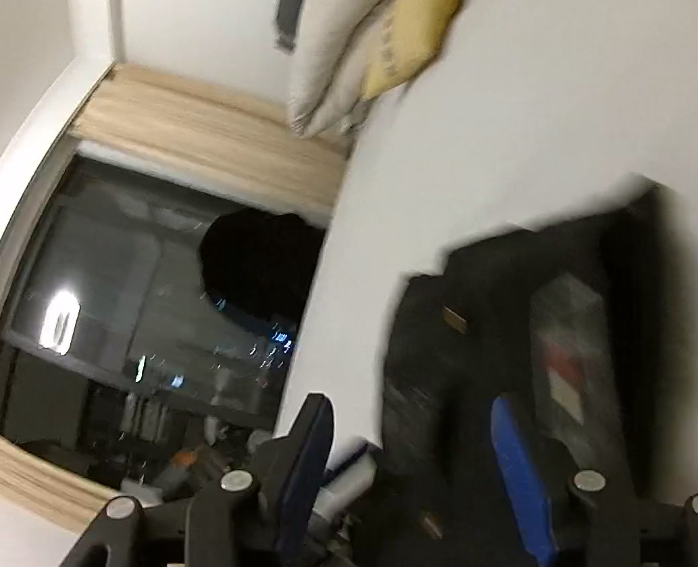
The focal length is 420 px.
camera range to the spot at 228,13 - 222 cm
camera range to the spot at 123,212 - 271 cm
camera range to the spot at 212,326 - 278 cm
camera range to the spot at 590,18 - 26 cm
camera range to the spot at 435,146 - 58 cm
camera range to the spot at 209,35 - 239 cm
